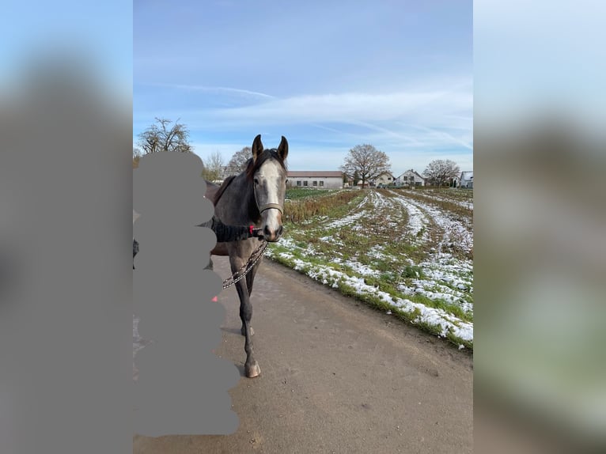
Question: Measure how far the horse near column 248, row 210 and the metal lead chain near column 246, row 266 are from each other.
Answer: 47 cm

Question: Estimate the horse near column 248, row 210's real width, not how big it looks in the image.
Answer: 52 cm

